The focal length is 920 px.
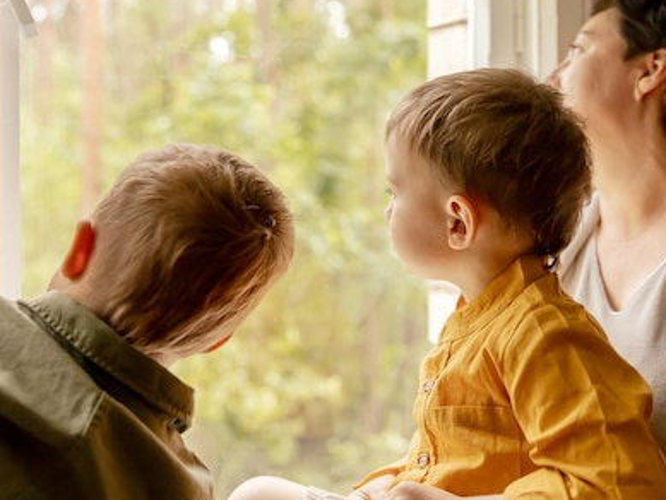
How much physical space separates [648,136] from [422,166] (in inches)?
18.9

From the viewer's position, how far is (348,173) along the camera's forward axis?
2771 mm

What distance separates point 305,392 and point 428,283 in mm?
924

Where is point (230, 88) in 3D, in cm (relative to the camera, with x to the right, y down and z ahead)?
(-26, -42, 238)

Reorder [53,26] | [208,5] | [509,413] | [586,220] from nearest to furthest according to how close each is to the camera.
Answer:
[509,413] < [586,220] < [53,26] < [208,5]

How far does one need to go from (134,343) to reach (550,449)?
1.40 ft

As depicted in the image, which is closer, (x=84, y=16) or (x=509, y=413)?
(x=509, y=413)

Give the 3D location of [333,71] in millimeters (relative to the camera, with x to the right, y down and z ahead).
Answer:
(0, -529, 2725)

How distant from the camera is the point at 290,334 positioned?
8.64 feet

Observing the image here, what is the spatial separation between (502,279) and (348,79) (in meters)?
1.80

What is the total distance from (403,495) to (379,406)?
1.81 metres

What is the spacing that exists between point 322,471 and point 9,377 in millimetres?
1875

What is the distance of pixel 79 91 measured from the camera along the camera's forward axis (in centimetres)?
206

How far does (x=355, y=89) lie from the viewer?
2.77m

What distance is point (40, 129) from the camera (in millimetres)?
1832

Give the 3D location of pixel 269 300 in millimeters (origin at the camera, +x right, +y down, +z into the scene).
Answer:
(-170, 136, 2494)

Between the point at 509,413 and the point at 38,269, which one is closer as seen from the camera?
the point at 509,413

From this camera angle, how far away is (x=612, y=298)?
1.31 meters

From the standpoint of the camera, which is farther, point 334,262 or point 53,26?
point 334,262

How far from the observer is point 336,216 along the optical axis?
9.09 ft

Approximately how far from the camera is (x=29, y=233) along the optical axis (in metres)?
1.54

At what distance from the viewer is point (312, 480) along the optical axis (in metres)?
2.46

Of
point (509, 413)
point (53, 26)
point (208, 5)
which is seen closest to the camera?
point (509, 413)
